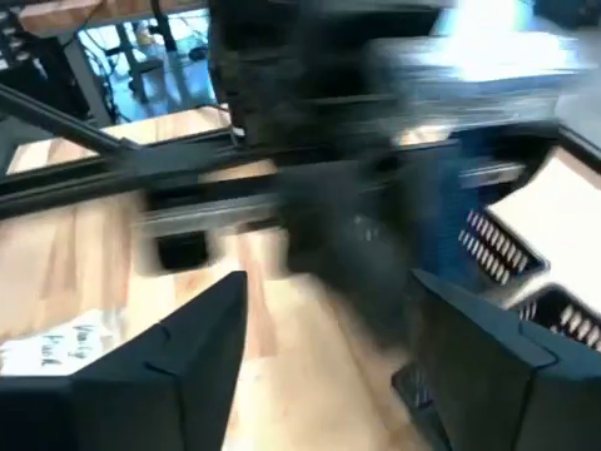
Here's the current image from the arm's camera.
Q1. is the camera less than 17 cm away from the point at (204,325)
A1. Yes.

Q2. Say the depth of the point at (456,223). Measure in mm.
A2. 145 mm.

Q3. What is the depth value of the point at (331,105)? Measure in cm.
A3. 16 cm.

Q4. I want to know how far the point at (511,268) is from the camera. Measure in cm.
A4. 34 cm.

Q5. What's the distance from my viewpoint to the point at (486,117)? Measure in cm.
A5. 16 cm.

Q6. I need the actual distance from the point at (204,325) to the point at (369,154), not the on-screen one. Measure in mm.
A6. 101 mm.

